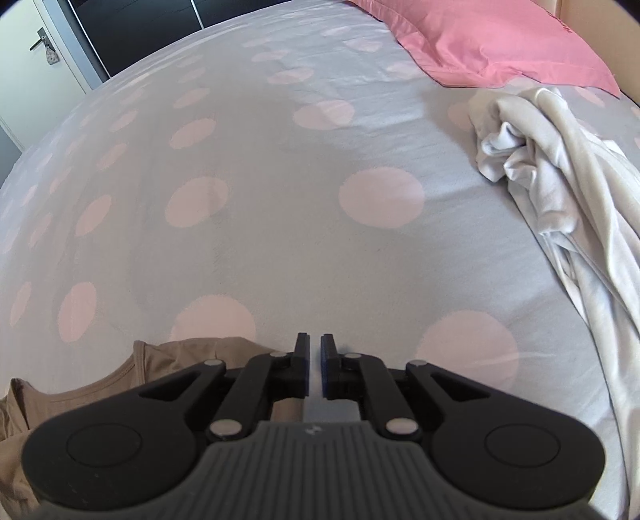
> Please report the distance between the lens and the spot at (410,89). (in centimeters)
32.5 cm
> Which is farther away in this picture, the spot at (301,382) or the spot at (184,395)?
the spot at (301,382)
> The spot at (86,111) or the spot at (349,29): which one is farther away from the camera?
the spot at (86,111)
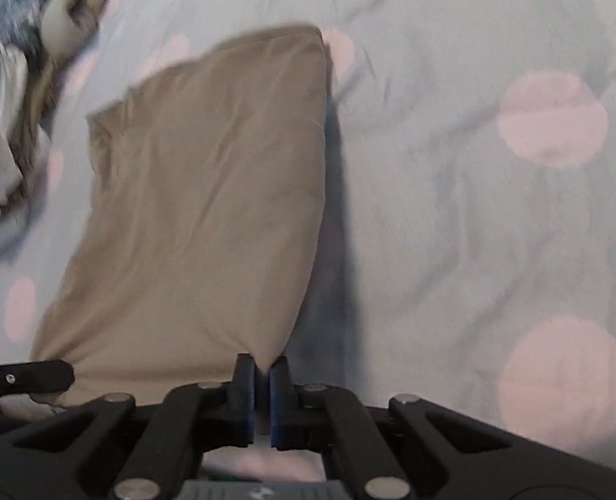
> Please report the distance between the lens and the spot at (467,488). (in centimeters)
5.6 cm
> Which is farther away in this picture, the spot at (29,0) or the spot at (437,154)?
the spot at (29,0)
> The spot at (20,262) or the spot at (141,417): which one is farther away from the camera?
the spot at (20,262)
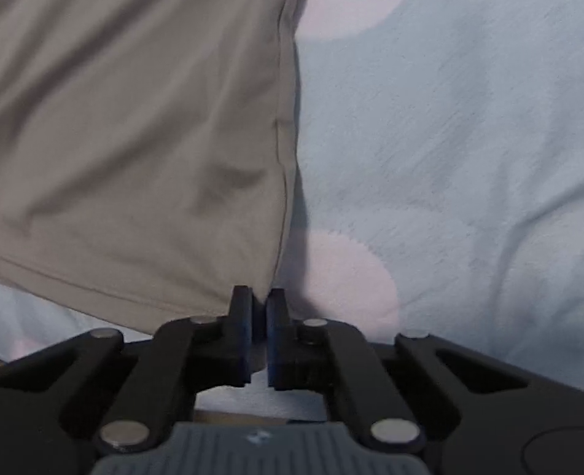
> Please report the distance between the lens and the spot at (378,132). (in centimeters)
17.5 cm
> Which is farther away in this picture, the spot at (82,206) or the spot at (578,239)?
the spot at (82,206)
> The spot at (528,98) or the spot at (178,388): which one is farther away from the camera?
the spot at (528,98)
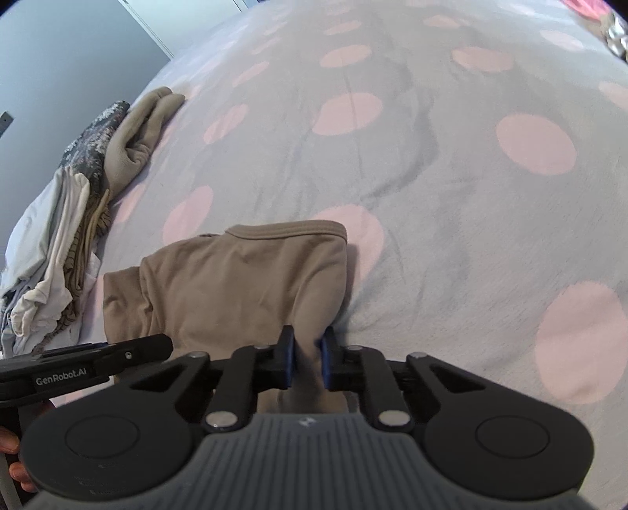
> Please report the distance between the lens and the spot at (444,227). (in centimeters)
17.2 cm
> Which is farther away in this picture, the spot at (485,165) or the spot at (380,46)?
the spot at (380,46)
> The spot at (402,297) or the spot at (385,88): which one is farther away from the camera?
the spot at (385,88)
